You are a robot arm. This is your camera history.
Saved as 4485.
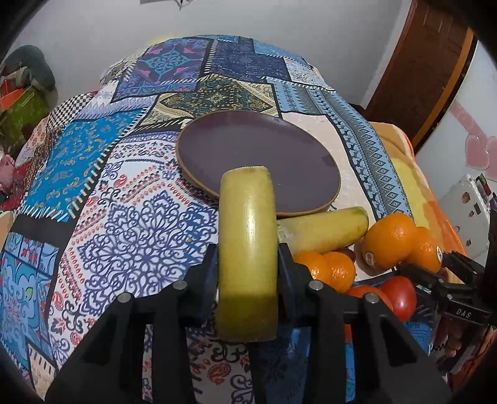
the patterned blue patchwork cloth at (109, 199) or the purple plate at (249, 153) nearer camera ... The patterned blue patchwork cloth.
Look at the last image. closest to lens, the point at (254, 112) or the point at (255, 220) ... The point at (255, 220).
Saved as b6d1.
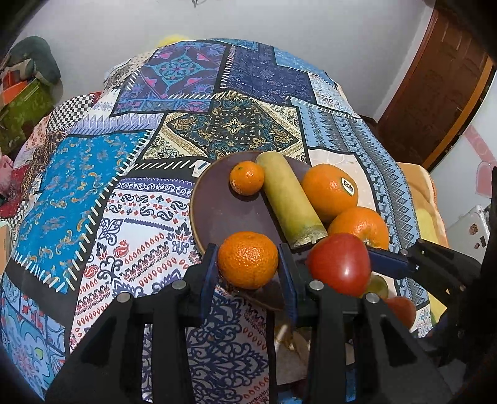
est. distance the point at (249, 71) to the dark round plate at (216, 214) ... 0.345 m.
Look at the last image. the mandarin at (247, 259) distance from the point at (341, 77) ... 1.808 m.
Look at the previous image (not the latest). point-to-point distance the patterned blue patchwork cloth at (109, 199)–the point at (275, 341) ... 0.190 m.
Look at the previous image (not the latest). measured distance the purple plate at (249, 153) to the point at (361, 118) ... 0.267 m.
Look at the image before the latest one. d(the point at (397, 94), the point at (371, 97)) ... 0.379 m.
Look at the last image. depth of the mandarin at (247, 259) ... 0.101 m.
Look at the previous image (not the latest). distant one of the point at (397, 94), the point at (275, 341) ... The point at (397, 94).
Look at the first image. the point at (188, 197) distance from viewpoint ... 0.172 m.
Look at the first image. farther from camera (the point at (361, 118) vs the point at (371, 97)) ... The point at (371, 97).
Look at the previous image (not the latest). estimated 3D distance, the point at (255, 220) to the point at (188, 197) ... 0.088 m.
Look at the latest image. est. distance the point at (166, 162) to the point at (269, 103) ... 0.221 m.
